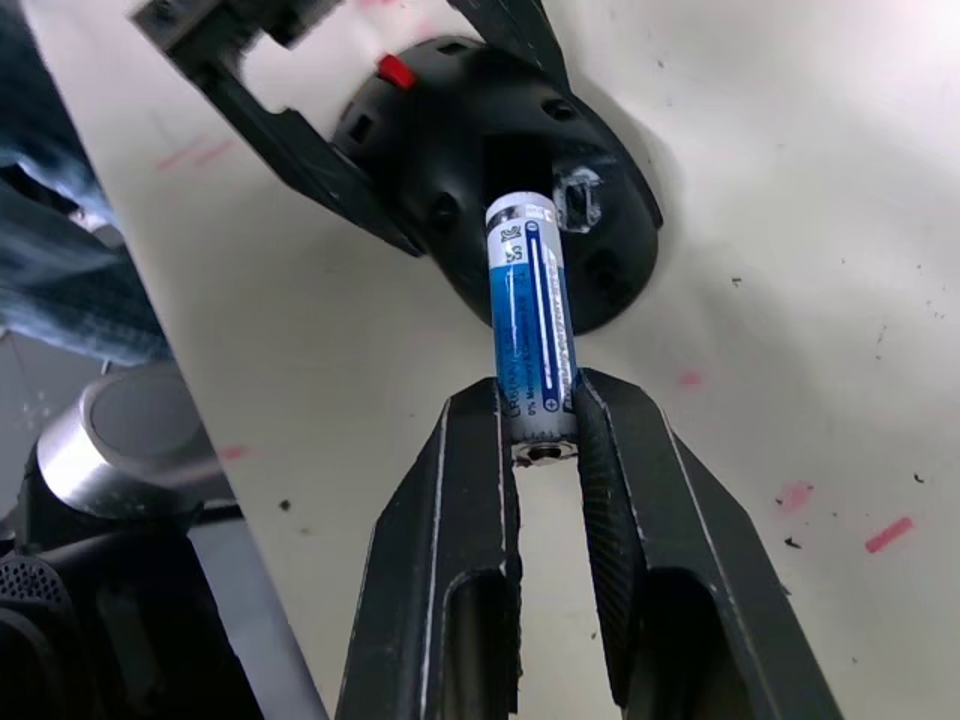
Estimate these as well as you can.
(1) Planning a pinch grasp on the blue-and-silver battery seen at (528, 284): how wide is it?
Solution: Roughly 13 mm.
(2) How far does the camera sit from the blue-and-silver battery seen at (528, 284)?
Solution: Roughly 103 mm.
